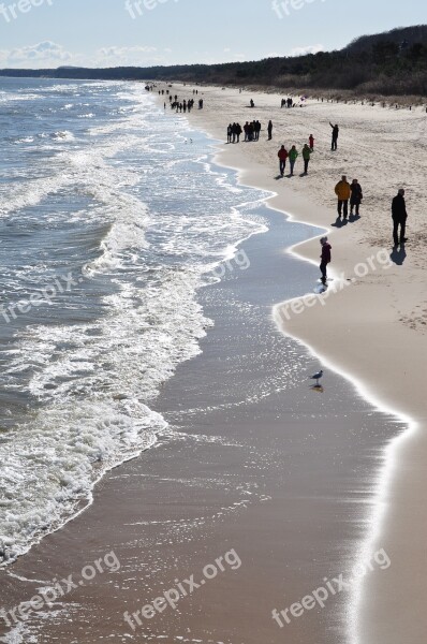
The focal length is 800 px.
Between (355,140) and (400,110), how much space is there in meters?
23.5

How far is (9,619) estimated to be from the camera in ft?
19.7

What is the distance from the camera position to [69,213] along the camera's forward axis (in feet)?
82.4

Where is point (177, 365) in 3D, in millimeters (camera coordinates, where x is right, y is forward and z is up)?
(-514, 11391, -621)

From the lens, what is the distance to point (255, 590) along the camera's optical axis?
20.6ft

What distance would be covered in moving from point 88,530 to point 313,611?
227 cm

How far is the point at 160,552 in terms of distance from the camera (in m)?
6.85

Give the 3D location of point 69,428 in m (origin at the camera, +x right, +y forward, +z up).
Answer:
(-1.68, 9.27, -1.24)

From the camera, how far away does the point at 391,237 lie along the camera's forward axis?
18.9 meters

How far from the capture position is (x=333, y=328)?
1281 centimetres

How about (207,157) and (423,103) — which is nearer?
(207,157)

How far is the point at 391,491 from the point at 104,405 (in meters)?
3.87

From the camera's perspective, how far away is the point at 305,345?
39.9ft

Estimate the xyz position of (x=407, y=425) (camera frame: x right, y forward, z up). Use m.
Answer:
(2.21, 9.09, -1.18)

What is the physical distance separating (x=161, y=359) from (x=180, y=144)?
40.6m

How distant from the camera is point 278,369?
11180 millimetres

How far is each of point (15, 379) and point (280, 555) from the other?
549cm

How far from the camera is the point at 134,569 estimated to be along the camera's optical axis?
662 cm

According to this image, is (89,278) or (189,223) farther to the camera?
(189,223)

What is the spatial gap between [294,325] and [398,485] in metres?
5.65

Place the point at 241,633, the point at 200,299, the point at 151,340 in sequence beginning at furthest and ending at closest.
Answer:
the point at 200,299, the point at 151,340, the point at 241,633

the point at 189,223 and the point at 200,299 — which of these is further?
the point at 189,223

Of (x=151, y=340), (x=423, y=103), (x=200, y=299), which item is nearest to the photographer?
(x=151, y=340)
